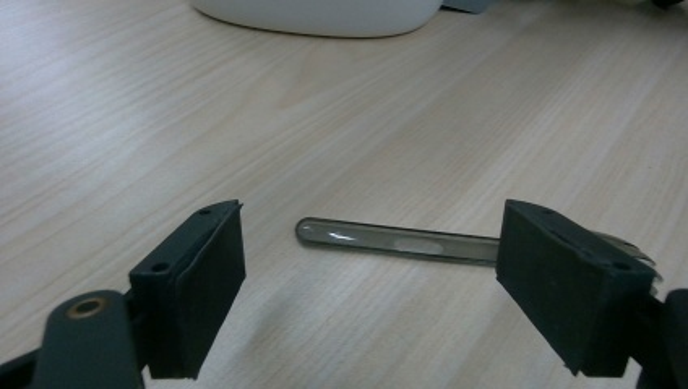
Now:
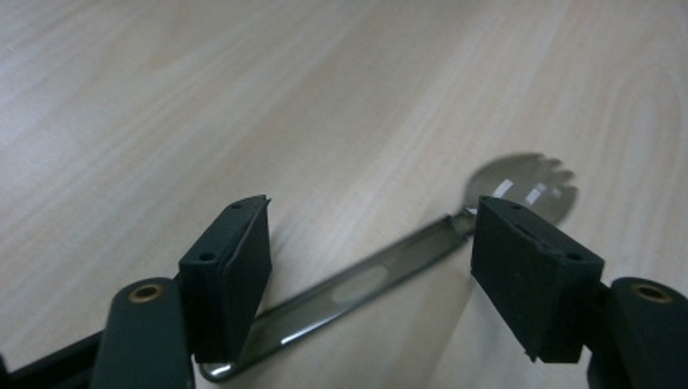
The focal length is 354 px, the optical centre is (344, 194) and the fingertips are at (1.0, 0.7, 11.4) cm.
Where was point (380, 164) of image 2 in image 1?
[457, 209]
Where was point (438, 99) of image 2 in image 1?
[514, 161]
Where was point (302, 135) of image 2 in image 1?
[393, 176]
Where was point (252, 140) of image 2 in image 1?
[352, 174]
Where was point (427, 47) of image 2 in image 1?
[508, 115]
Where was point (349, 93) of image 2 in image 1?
[435, 146]
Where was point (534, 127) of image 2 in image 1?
[604, 197]
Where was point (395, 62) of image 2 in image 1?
[478, 125]
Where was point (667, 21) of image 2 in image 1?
out of view
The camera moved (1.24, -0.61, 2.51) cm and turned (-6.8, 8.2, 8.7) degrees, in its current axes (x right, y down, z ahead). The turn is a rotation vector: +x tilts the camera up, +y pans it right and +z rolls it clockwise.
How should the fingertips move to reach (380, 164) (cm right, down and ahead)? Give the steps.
In image 1: (457, 209)
Lens distortion: small
Without the rotation = (457, 209) rotated by (6.8, -8.2, -8.7) degrees = (402, 154)
Disparity in x = 402 - 380 = 22 px
Pixels from centre = 402 - 344 = 58 px
Depth = (focal length · move right - pixels from centre · move ahead) / disparity = (354 · 1.24 - 58 · 2.51) / 22 = (438.96 - 145.58) / 22 = 293.38 / 22 = 13.3 cm
Right of the camera = (x - centre x) · depth / focal length = (380 - 344) · 13.3 / 354 = 1.4 cm
Down from the camera = (y - centre y) · depth / focal length = (164 - 194) · 13.3 / 354 = -1.1 cm
From the fingertips = (right, down, depth) - fingertips = (1.4, -1.1, 13.3) - (1.0, 0.7, 11.4) = (0.4, -1.8, 1.9) cm
Between the fingers? no
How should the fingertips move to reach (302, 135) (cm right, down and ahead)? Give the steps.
In image 1: (393, 176)
Lens distortion: small
Without the rotation = (393, 176) rotated by (6.8, -8.2, -8.7) degrees = (336, 130)
Disparity in x = 336 - 302 = 34 px
Pixels from centre = 336 - 344 = -8 px
Depth = (focal length · move right - pixels from centre · move ahead) / disparity = (354 · 1.24 - (-8) · 2.51) / 34 = (438.96 - (-20.08)) / 34 = 459.04 / 34 = 13.5 cm
Right of the camera = (x - centre x) · depth / focal length = (302 - 344) · 13.5 / 354 = -1.6 cm
Down from the camera = (y - centre y) · depth / focal length = (135 - 194) · 13.5 / 354 = -2.2 cm
From the fingertips = (right, down, depth) - fingertips = (-1.6, -2.2, 13.5) - (1.0, 0.7, 11.4) = (-2.6, -2.9, 2.1) cm
Between the fingers? no
